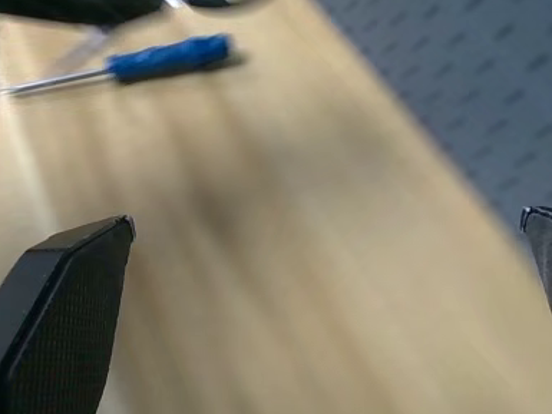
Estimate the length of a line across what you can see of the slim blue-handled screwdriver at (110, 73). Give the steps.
True size ≈ 14.9 cm
Edges: (17, 94), (230, 46)
Size in the image = √((230 - 17)² + (94 - 46)²) = 218 px
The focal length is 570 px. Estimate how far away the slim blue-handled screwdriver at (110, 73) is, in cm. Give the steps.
Depth = focal length · true size / size in the image = 570 · 14.9 / 218 = 39.0 cm
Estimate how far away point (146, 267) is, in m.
0.31
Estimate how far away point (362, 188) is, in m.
0.35
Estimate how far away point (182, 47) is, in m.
0.39
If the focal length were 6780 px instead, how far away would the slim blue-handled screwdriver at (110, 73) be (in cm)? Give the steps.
Depth = focal length · true size / size in the image = 6780 · 14.9 / 218 = 463.4 cm
